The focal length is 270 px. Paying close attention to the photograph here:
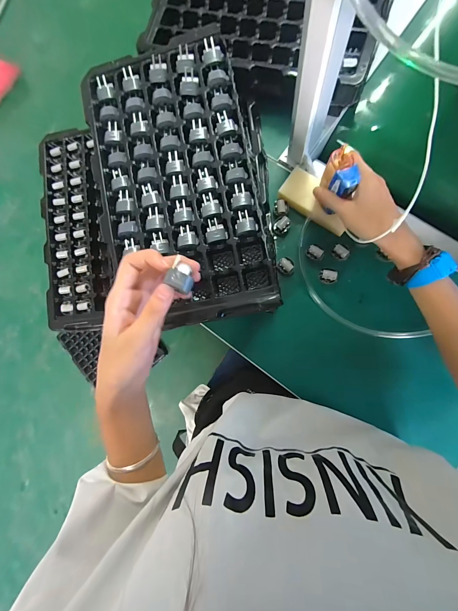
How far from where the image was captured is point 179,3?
0.435m

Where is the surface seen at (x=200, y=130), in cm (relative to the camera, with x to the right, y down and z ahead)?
(-3.6, -22.0, 33.7)

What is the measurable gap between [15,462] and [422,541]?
1.819 meters

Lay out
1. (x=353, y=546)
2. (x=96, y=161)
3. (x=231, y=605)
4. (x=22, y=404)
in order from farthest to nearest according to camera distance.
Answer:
(x=22, y=404) → (x=96, y=161) → (x=353, y=546) → (x=231, y=605)

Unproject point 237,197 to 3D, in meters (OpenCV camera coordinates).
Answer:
(0.011, -0.131, 0.326)

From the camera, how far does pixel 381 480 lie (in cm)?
26.1

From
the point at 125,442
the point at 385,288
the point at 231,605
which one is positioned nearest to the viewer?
the point at 231,605

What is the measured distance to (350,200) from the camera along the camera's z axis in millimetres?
344

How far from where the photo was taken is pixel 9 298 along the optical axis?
1.393 m

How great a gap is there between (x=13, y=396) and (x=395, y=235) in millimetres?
1787

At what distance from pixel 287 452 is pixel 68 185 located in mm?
550

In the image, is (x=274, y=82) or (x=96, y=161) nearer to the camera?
(x=96, y=161)

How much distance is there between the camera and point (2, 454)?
4.500 feet

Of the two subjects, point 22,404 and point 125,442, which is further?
point 22,404

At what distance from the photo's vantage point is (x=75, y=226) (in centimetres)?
47.3

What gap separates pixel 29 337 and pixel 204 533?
61.94 inches

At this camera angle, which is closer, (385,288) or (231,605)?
(231,605)

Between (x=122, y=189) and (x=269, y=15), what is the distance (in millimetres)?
362

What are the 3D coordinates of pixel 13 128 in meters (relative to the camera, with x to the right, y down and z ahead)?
(-1.215, -0.998, 1.509)

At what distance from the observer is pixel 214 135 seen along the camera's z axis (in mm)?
329

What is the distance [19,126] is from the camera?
152.2 centimetres

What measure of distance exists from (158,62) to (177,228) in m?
0.220

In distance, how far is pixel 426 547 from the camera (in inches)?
7.53
